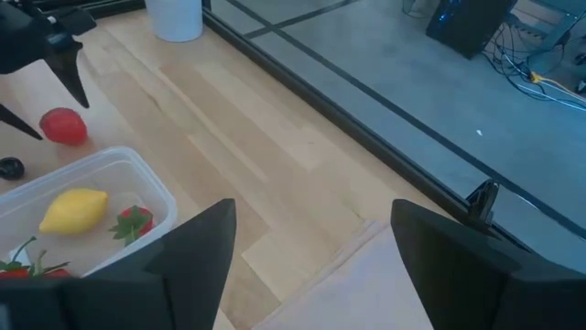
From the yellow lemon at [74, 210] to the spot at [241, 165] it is 0.19 metres.
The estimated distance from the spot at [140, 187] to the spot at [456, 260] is 0.34 metres.
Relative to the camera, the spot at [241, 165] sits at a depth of 0.40 metres.
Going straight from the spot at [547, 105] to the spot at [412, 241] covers 2.96 metres.
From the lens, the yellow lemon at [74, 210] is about 0.29 metres away.
